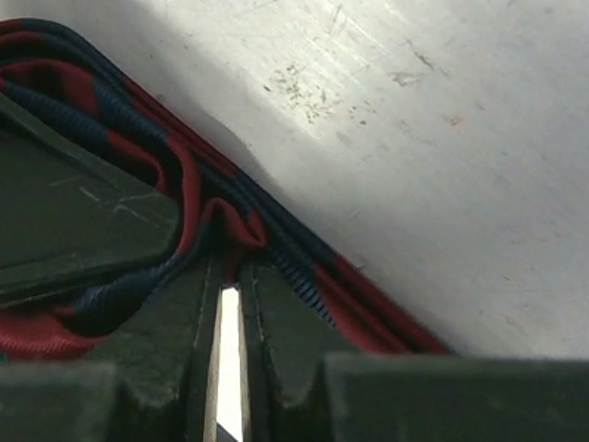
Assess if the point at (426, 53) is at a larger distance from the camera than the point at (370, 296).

no

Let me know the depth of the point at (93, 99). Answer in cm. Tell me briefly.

Maybe 13.2 cm.

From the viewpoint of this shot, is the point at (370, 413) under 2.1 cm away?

no

